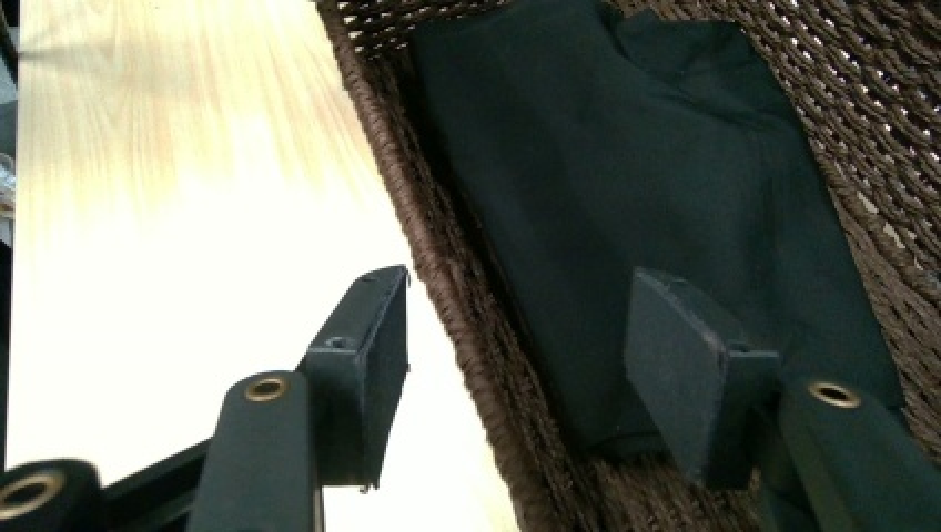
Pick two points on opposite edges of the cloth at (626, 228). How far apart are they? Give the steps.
Real span ≈ 17.7 cm
Edges: (505, 275), (810, 159)
Span in the image = √((810 − 505)² + (275 − 159)²) = 326 px
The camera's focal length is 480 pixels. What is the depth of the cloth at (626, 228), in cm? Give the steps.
Distance from the camera = focal length × real span / span in the image = 480 × 17.7 / 326 = 26.1 cm
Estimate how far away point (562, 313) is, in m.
0.237
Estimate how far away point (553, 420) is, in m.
0.241
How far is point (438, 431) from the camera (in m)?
0.248
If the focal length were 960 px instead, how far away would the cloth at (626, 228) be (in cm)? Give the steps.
Distance from the camera = focal length × real span / span in the image = 960 × 17.7 / 326 = 52.1 cm
